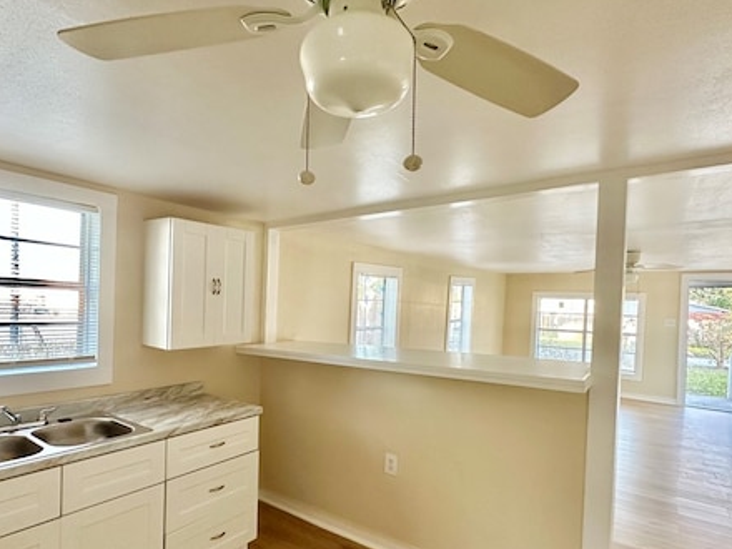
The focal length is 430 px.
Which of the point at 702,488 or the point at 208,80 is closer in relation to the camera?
the point at 208,80

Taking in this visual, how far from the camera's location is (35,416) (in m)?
2.08

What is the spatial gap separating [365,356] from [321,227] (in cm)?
116

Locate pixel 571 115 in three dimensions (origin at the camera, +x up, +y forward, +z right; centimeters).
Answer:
(53, 157, 69)

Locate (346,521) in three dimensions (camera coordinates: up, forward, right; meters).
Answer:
(-1.71, 2.82, -0.14)

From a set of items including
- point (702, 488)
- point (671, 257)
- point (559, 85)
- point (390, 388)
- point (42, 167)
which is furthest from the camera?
point (671, 257)

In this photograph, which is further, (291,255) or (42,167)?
(291,255)

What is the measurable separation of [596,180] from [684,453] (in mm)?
4125

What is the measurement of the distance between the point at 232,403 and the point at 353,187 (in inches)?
61.1

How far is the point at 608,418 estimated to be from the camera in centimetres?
201

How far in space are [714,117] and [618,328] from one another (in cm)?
90

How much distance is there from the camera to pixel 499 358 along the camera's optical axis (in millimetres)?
2646

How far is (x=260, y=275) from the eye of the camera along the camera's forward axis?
3.46 meters

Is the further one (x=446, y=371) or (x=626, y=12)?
(x=446, y=371)

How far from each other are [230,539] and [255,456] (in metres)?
0.47

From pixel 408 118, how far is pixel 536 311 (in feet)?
24.5

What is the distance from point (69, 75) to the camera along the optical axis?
4.21 ft

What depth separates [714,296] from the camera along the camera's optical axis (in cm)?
714

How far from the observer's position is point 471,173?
2.26 meters

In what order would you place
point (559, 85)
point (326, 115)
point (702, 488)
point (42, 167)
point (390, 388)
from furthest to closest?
point (702, 488), point (390, 388), point (42, 167), point (326, 115), point (559, 85)

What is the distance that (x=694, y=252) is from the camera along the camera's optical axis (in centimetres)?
485

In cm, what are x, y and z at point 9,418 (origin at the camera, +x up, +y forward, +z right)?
(-70, 194, -174)

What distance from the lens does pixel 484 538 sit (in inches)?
90.8
